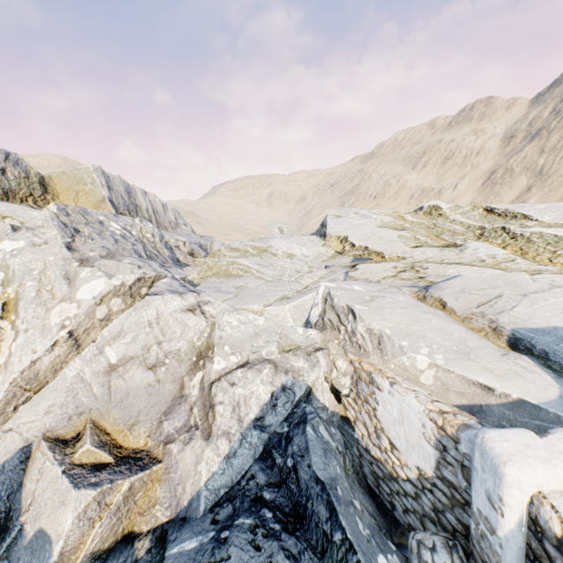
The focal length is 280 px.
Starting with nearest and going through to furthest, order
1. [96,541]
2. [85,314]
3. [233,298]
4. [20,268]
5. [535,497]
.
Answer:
1. [535,497]
2. [96,541]
3. [85,314]
4. [20,268]
5. [233,298]

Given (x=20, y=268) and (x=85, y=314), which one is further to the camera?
(x=20, y=268)

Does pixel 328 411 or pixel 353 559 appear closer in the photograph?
pixel 353 559

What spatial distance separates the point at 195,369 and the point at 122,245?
6751mm

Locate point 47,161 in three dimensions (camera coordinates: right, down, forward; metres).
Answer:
(-48.30, -24.74, 58.00)

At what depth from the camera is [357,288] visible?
7.85 metres

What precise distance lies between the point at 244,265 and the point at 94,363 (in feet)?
28.2

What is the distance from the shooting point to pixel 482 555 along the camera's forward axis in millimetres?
3633

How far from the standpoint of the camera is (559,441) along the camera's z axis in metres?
3.54

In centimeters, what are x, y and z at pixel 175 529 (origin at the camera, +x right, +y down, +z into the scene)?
(-169, 395, 449)

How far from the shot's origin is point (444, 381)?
17.8 feet

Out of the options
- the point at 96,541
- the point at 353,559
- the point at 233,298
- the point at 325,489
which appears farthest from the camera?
the point at 233,298

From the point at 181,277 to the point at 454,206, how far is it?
531 inches

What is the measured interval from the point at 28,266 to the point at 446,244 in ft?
47.5

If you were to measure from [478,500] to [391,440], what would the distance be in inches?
75.4

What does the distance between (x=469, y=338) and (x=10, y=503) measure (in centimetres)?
997

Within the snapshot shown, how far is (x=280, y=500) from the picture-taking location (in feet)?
14.3

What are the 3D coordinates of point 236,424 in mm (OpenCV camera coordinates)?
(-860, 2714, 5344)

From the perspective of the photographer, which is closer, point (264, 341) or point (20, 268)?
point (264, 341)

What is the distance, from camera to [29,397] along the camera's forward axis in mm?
6980

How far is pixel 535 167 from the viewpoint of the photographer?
148 ft

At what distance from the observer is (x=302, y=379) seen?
19.8 ft

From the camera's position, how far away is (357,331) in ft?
20.9
